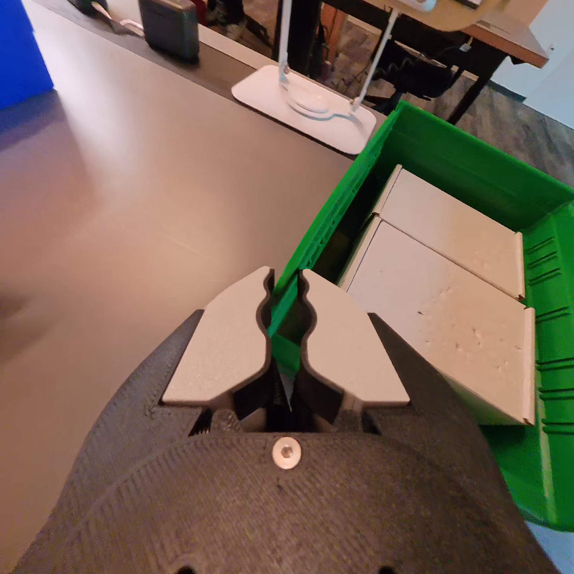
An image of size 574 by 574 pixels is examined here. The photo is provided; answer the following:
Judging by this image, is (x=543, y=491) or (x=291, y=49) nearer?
(x=543, y=491)

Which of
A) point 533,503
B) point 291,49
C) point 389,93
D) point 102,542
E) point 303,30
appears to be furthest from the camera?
point 389,93

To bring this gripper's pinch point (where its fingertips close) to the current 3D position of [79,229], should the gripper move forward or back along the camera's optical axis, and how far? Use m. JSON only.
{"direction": "forward", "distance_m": 0.070}

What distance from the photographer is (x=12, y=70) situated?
24.9 centimetres

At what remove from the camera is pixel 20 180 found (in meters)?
0.224

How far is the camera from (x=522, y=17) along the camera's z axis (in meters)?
2.803

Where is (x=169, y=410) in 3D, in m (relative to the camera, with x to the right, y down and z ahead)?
(-0.030, 0.032, 0.061)

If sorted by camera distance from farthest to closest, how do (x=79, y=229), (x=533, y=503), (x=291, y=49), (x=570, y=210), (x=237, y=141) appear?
(x=291, y=49) → (x=237, y=141) → (x=570, y=210) → (x=79, y=229) → (x=533, y=503)

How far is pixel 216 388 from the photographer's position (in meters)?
0.066

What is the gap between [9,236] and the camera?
0.198m

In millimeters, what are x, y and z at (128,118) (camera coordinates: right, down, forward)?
(-196, -208, 297)

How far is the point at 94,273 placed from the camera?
19.9 cm

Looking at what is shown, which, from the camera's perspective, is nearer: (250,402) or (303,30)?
(250,402)

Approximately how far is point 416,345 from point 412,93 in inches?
78.94

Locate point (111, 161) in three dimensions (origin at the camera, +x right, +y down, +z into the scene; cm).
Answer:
(-18.9, -13.5, 25.9)

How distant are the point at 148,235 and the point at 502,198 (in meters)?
0.378

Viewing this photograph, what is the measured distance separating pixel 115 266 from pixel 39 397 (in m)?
0.103

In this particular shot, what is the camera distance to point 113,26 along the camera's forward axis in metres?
0.389

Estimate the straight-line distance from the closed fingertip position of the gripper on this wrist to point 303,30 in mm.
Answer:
2071

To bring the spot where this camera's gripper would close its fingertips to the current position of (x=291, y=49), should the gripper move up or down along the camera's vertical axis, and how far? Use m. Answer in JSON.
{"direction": "up", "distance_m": 1.558}

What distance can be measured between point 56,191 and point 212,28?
248.1 centimetres

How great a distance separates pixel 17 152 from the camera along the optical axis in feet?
0.778

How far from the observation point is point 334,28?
190.9 cm

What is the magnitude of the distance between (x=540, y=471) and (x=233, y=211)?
1.035 feet

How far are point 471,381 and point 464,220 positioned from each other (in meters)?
0.169

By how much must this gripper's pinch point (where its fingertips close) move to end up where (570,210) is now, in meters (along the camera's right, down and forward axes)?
(0.281, -0.067, 0.094)
